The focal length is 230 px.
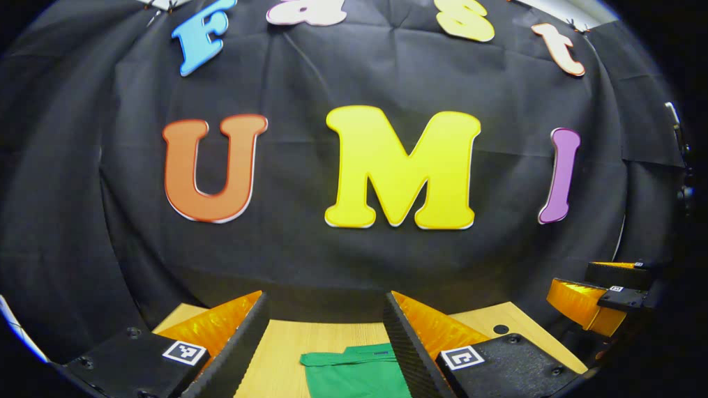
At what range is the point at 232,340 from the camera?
0.213 feet

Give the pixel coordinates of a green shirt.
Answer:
(356, 387)

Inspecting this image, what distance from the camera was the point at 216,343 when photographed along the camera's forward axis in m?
0.058

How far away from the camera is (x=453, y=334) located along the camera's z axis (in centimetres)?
7.5

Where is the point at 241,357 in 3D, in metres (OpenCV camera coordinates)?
(-0.047, 0.077, 0.064)

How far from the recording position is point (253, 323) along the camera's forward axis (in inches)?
3.55

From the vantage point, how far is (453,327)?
0.268 feet

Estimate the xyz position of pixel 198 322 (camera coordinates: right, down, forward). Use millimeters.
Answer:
(-72, 66, 70)

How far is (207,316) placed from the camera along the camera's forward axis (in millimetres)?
79

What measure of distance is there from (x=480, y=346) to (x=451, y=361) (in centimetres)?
1.5

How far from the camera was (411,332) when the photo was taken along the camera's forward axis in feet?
0.270

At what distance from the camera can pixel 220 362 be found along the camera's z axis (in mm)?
48
